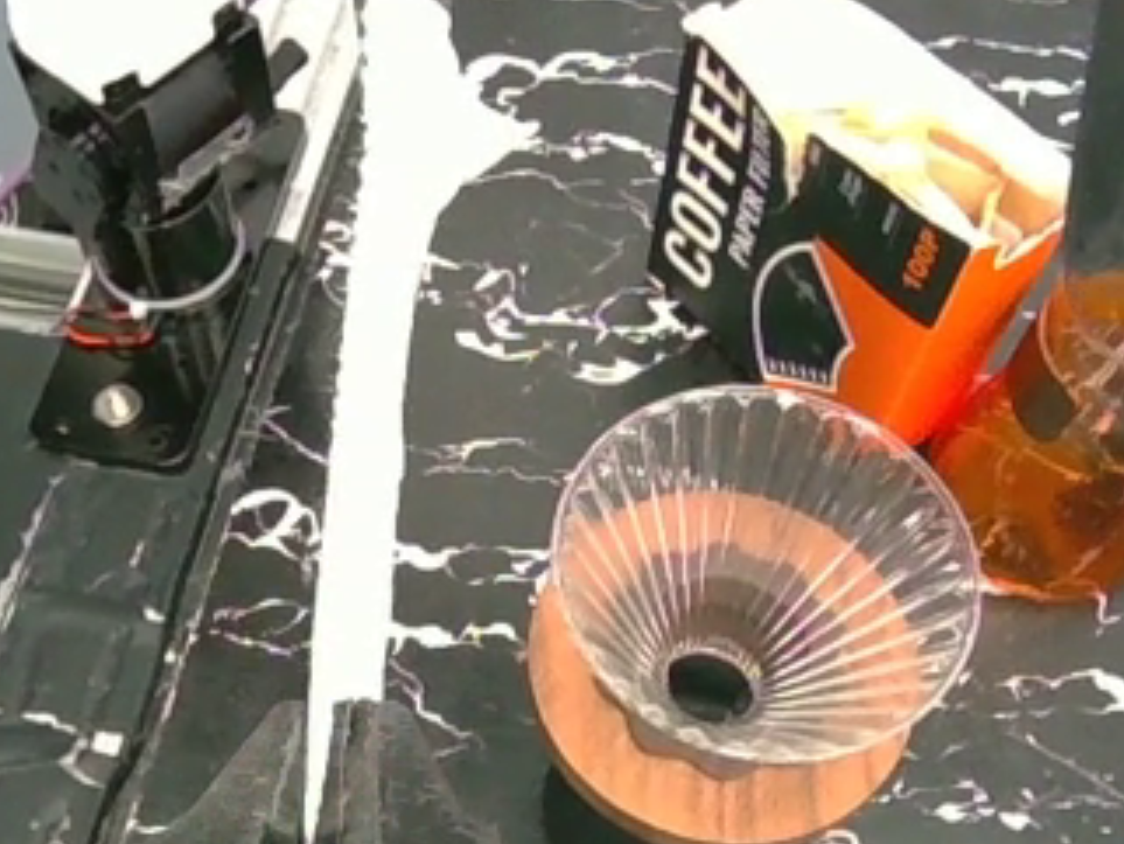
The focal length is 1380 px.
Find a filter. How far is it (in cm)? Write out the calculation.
Position in the image: (761, 607)
Opposite edges: (600, 805), (874, 424)
Span in pixels = √((874 - 600)² + (805 - 424)²) = 469 px
True span ≈ 11.3 cm
Depth = focal length × true span / span in pixels = 1380 × 11.3 / 469 = 33.2 cm
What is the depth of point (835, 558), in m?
0.353
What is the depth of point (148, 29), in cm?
45.3
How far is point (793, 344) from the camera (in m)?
0.530
